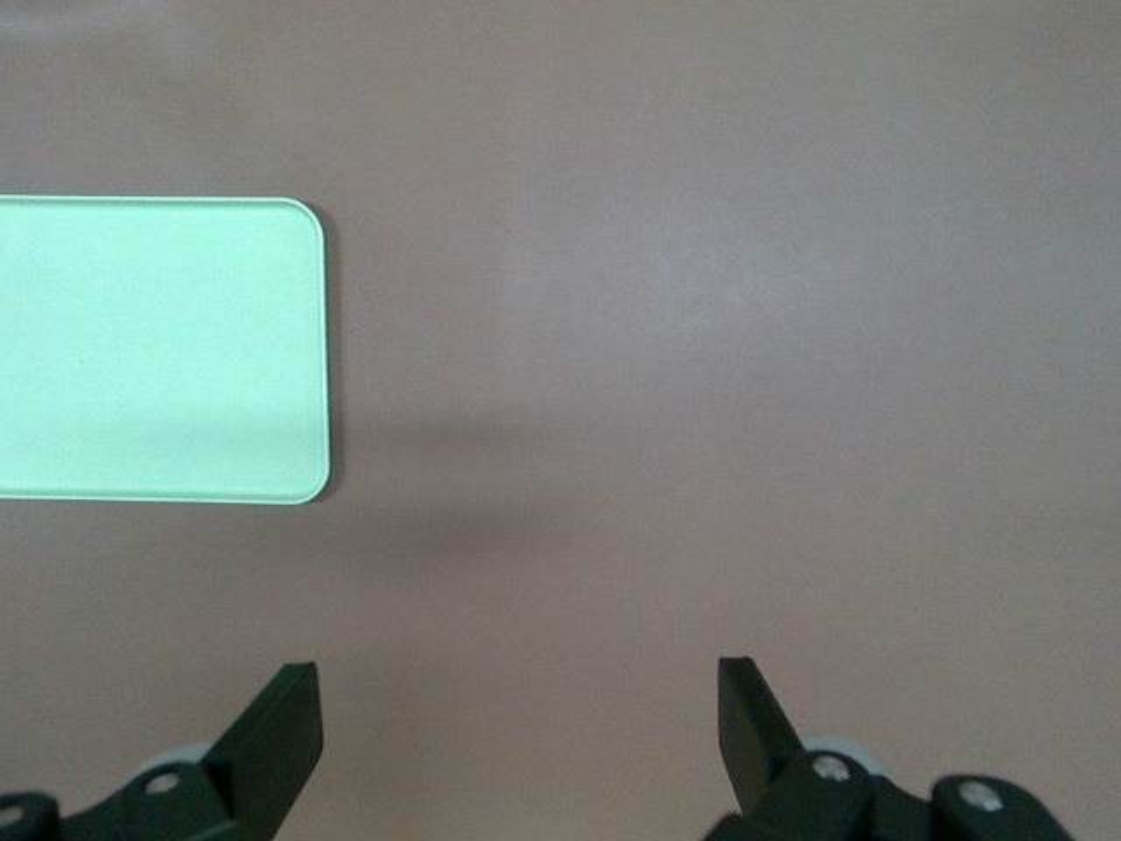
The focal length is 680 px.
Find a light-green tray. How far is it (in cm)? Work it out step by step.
Pixel: (165, 319)
Edge pixels: (164, 198), (164, 500)
Size in pixels = 500 - 198 = 302 px
Actual size ~ 26.7 cm
Distance = focal length * actual size / size in pixels = 680 * 26.7 / 302 = 60.1 cm
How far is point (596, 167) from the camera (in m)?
0.568
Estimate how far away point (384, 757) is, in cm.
64.3
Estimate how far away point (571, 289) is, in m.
0.582
